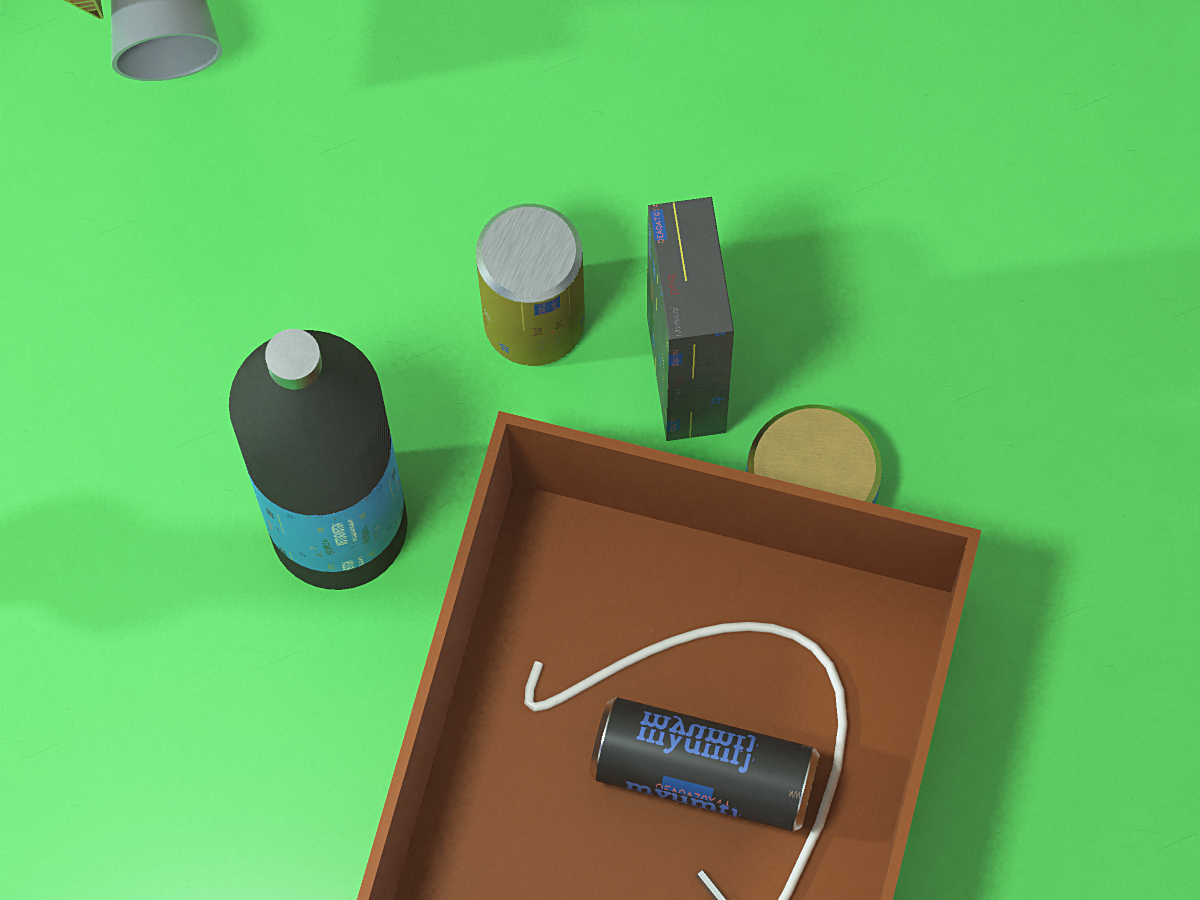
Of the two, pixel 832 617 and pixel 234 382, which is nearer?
pixel 234 382

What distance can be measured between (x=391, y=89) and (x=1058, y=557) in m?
0.540

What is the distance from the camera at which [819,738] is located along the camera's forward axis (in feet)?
6.992

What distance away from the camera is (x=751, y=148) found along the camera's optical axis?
89.10 inches

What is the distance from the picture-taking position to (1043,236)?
2.241 m

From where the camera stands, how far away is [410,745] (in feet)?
6.602

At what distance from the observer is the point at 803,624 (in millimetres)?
2155

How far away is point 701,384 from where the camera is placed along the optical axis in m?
2.104

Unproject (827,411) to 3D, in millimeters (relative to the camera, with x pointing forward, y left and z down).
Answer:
(2166, -144, -24)

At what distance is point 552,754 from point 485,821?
0.059 meters

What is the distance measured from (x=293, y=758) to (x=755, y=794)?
11.50 inches

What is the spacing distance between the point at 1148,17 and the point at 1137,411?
11.03 inches

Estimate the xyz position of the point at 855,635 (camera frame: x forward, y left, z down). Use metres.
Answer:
(2.152, -0.161, 0.117)

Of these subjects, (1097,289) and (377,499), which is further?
(1097,289)

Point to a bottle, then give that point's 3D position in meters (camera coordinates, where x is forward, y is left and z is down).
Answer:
(320,457), at (1.941, 0.158, 0.004)

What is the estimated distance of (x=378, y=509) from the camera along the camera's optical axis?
6.770 ft

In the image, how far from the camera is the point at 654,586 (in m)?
2.164

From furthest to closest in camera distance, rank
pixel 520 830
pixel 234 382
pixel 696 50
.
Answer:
1. pixel 696 50
2. pixel 520 830
3. pixel 234 382
